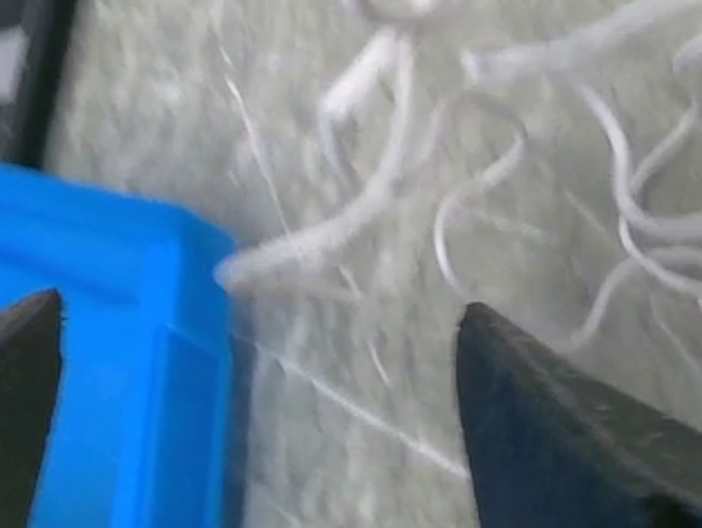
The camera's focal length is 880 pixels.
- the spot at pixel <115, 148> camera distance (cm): 38.2
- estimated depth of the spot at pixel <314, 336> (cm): 30.7
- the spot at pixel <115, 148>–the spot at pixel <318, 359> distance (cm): 14.8
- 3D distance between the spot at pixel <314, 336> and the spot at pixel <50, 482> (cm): 12.5
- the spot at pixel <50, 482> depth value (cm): 33.9
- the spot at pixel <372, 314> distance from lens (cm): 30.0
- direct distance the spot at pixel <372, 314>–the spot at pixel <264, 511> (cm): 7.5
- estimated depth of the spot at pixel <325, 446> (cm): 29.3
